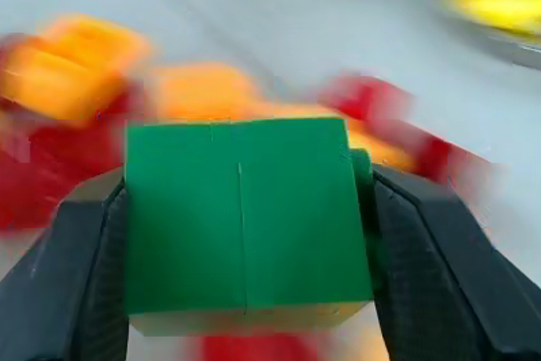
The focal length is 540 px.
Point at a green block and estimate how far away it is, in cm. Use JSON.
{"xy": [244, 217], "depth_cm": 8.6}
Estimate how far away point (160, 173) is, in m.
0.09
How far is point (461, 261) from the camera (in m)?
0.07
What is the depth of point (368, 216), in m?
0.09
